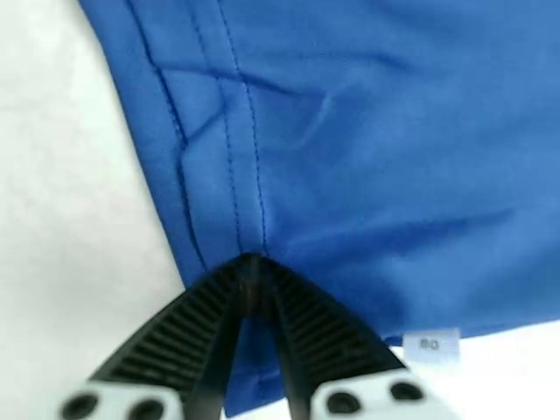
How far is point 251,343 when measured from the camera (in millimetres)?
131

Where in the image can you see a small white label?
(429,345)

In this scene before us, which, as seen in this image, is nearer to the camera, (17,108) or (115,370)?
(115,370)

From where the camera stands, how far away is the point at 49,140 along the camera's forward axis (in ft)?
0.393

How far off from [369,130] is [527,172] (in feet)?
0.170

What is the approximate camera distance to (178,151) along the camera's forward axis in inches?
4.58

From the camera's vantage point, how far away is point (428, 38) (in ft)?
0.367

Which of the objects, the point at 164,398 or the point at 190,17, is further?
the point at 190,17

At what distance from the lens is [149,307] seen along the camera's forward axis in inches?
5.25

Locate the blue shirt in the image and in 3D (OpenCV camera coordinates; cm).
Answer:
[367, 148], at (2.7, -1.9, 11.9)

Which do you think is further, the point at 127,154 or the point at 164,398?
the point at 127,154

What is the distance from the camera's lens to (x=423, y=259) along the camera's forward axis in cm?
12.8

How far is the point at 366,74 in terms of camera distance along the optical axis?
0.115 metres

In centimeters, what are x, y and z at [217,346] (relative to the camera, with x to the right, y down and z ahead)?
(-1.4, 3.1, 9.0)

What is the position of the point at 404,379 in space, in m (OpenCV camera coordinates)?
(0.024, 0.033, 0.077)

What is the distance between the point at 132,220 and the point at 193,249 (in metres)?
0.021

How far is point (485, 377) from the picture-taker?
0.429ft

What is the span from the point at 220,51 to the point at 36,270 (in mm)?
94

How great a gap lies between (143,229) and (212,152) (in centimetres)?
3.4
